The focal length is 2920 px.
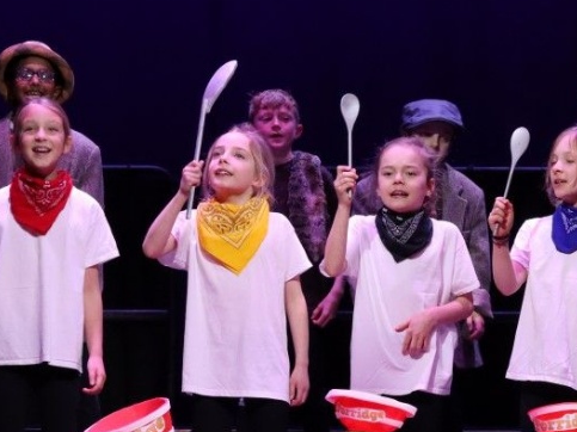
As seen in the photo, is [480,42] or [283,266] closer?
[283,266]

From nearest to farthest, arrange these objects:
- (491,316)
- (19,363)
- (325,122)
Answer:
(19,363)
(491,316)
(325,122)

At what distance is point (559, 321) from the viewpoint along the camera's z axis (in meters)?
8.25

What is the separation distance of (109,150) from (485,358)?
1.88 metres

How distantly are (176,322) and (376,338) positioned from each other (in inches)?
56.9

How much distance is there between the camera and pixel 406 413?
6781 mm

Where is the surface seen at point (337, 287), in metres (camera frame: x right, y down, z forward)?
(0.15, 0.22, 9.06)

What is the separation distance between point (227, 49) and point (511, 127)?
1118 mm

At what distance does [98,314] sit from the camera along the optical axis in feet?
27.0

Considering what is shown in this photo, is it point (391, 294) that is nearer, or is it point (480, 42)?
point (391, 294)

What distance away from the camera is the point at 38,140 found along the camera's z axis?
26.8 ft

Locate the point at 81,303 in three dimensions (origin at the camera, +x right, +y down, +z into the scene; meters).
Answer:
(-0.58, 0.25, 8.18)

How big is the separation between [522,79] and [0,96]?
1984mm

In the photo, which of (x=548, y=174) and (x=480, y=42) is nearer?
(x=548, y=174)

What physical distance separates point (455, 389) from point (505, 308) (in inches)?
44.1

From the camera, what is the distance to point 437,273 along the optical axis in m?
8.51

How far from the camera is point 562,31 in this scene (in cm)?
1108

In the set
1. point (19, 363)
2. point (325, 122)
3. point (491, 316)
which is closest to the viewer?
point (19, 363)

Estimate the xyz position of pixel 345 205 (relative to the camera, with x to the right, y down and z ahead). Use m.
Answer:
(0.16, -0.03, 8.24)

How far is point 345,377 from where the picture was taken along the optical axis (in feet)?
33.0

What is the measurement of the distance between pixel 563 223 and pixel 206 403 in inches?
46.8

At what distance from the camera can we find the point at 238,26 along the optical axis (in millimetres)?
11139

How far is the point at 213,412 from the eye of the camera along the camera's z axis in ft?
26.3
